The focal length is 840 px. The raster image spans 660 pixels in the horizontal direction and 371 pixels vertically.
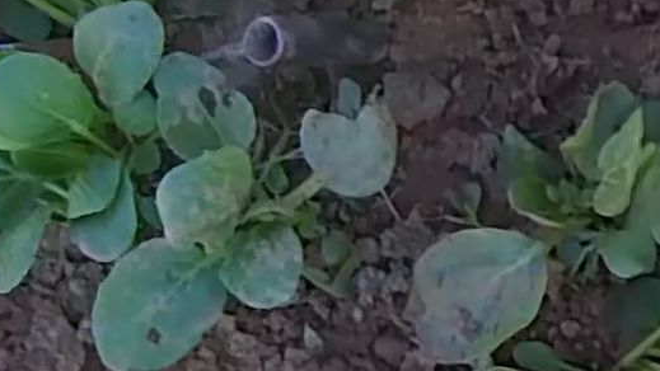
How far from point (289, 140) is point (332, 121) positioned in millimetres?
73

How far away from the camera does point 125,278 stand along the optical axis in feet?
1.28

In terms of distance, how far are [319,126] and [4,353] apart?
0.702 ft

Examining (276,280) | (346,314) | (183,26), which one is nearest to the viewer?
(276,280)

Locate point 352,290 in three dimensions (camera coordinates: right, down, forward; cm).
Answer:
(1.2, 5.5, 44.6)

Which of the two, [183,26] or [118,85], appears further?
[183,26]

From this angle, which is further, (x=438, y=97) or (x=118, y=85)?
(x=438, y=97)

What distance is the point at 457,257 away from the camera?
0.40 metres

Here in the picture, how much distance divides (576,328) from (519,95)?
0.13 m

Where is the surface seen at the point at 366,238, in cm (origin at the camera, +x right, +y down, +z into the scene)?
(2.0, 2.8, 45.6)

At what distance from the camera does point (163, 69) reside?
398mm

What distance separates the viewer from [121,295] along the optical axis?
0.39m

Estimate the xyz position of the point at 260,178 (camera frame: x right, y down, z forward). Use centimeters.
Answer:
(-3.7, -0.4, 45.2)

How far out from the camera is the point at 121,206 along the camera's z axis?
39.7cm

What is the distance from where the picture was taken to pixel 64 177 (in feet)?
1.47

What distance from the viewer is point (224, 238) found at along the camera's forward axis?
0.40 meters

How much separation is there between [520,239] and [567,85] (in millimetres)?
120

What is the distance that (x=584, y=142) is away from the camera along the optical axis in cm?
40.5

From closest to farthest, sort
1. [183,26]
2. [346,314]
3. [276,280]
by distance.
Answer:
[276,280], [346,314], [183,26]

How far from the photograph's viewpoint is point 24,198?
1.413 ft

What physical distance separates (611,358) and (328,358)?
14.6 cm

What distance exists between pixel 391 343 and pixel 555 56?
0.18 meters

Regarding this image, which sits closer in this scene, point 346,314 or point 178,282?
point 178,282
